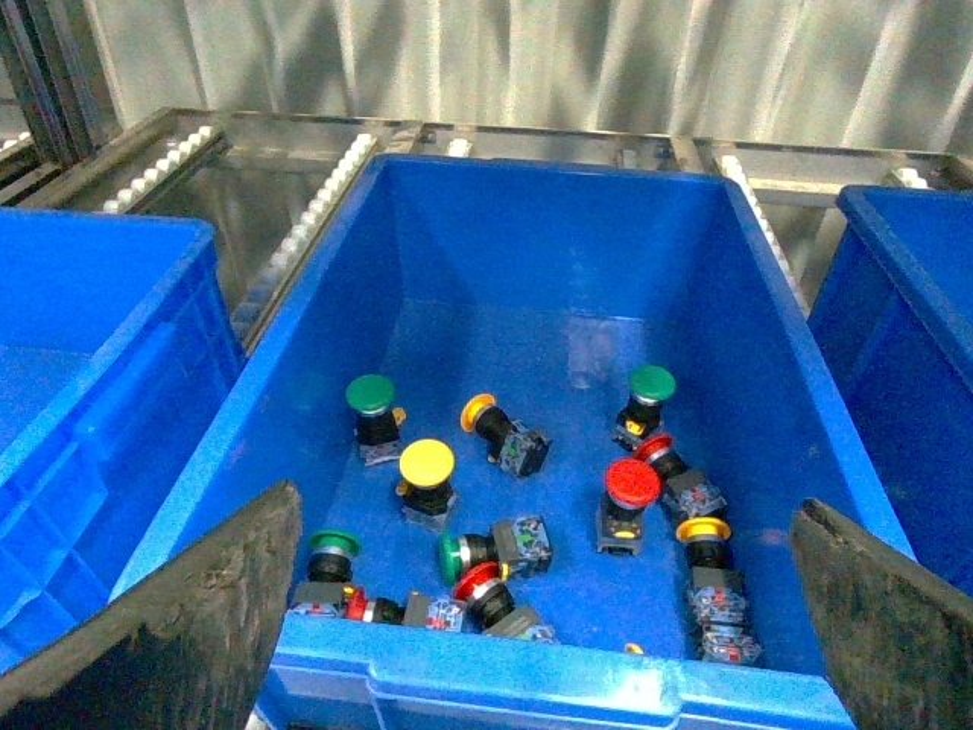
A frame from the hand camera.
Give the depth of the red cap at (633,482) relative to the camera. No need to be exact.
17 in

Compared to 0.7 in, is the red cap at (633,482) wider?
yes

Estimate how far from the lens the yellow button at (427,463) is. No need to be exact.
17 in

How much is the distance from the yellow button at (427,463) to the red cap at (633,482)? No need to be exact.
6 in

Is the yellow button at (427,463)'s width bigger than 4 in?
no

